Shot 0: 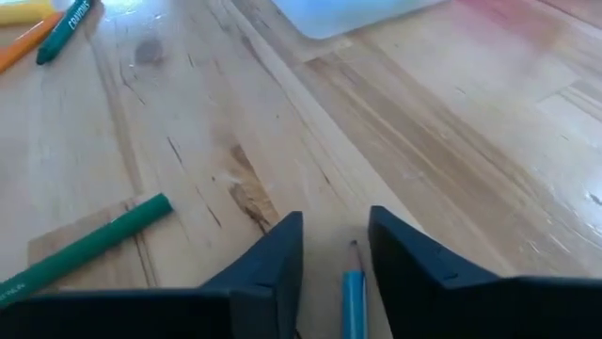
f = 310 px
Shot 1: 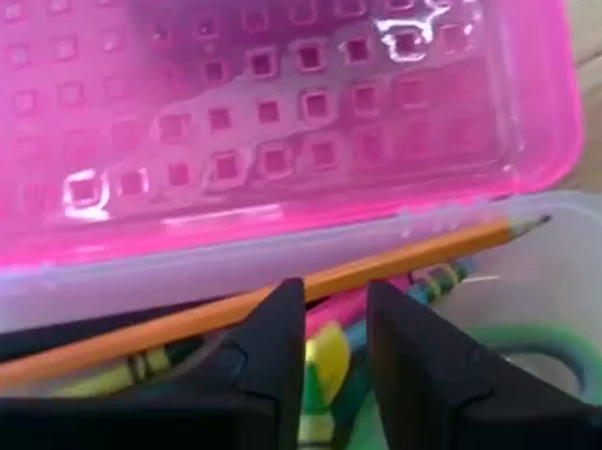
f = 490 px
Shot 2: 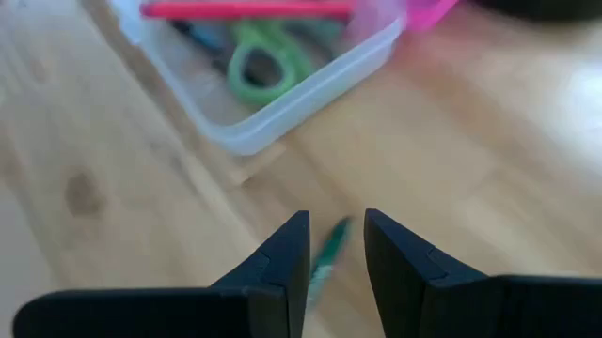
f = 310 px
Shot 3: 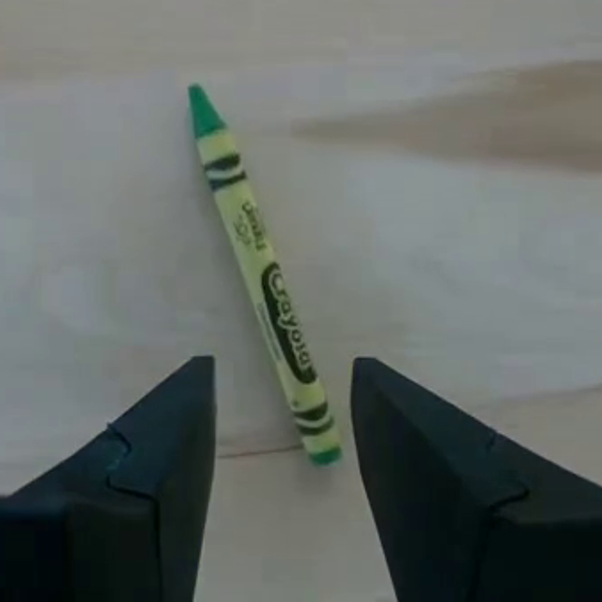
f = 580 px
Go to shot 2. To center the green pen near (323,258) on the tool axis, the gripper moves 0.2 centimetres left and 4.3 centimetres down.
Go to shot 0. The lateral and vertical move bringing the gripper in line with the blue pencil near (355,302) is 0.4 centimetres right and 1.5 centimetres down.
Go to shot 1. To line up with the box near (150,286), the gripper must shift left.
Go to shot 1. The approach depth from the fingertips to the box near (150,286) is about 3.7 centimetres.
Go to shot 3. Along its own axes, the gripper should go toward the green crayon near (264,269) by 0.4 centimetres left and 1.3 centimetres up.
